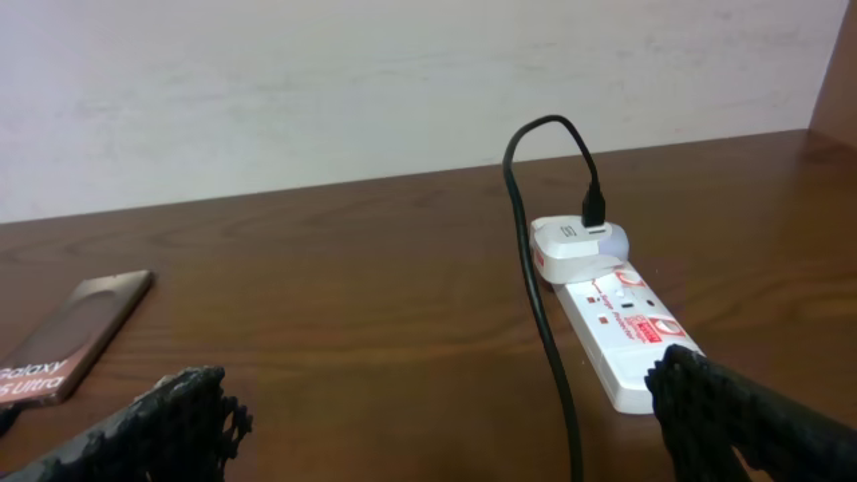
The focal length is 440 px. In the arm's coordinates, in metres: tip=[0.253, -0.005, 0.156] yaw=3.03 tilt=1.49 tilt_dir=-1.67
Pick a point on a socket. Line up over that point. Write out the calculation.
Socket: at (616, 322)
Spot straight below the gripper: below the image
Offset right in the image ~ 0.118 m
Offset up in the image ~ 0.167 m
Image right, in the arm's axes = (cos(yaw), sin(yaw)) = (cos(3.03), sin(3.03)) = (-0.994, 0.111)
Image up, in the arm's axes = (-sin(yaw), cos(yaw)) = (-0.111, -0.994)
Move = offset right * image right + offset up * image up = 0.118 * (-0.994, 0.111) + 0.167 * (-0.111, -0.994) = (-0.136, -0.153) m
New position = tip + move = (0.253, -0.005) + (-0.136, -0.153) = (0.117, -0.158) m
Length of the move = sqrt((-0.136)**2 + (-0.153)**2) = 0.205 m
Lined up before the move (within 0.02 m)? 0.205 >= 0.02, so no
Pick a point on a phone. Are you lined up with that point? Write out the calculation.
Phone: at (67, 340)
Spot straight below the gripper: below the image
Offset right in the image ~ -0.325 m
Offset up in the image ~ 0.209 m
Image right, in the arm's axes = (cos(yaw), sin(yaw)) = (cos(3.03), sin(3.03)) = (-0.994, 0.111)
Image up, in the arm's axes = (-sin(yaw), cos(yaw)) = (-0.111, -0.994)
Move = offset right * image right + offset up * image up = -0.325 * (-0.994, 0.111) + 0.209 * (-0.111, -0.994) = (0.300, -0.244) m
New position = tip + move = (0.253, -0.005) + (0.300, -0.244) = (0.553, -0.249) m
Length of the move = sqrt(0.300**2 + (-0.244)**2) = 0.387 m
Lined up (within 0.02 m)? 0.387 >= 0.02, so no
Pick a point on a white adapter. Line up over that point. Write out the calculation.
White adapter: at (581, 241)
Spot straight below the gripper: below the image
Offset right in the image ~ 0.108 m
Offset up in the image ~ 0.222 m
Image right, in the arm's axes = (cos(yaw), sin(yaw)) = (cos(3.03), sin(3.03)) = (-0.994, 0.111)
Image up, in the arm's axes = (-sin(yaw), cos(yaw)) = (-0.111, -0.994)
Move = offset right * image right + offset up * image up = 0.108 * (-0.994, 0.111) + 0.222 * (-0.111, -0.994) = (-0.132, -0.209) m
New position = tip + move = (0.253, -0.005) + (-0.132, -0.209) = (0.121, -0.214) m
Length of the move = sqrt((-0.132)**2 + (-0.209)**2) = 0.247 m
Lined up before the move (within 0.02 m)? 0.247 >= 0.02, so no
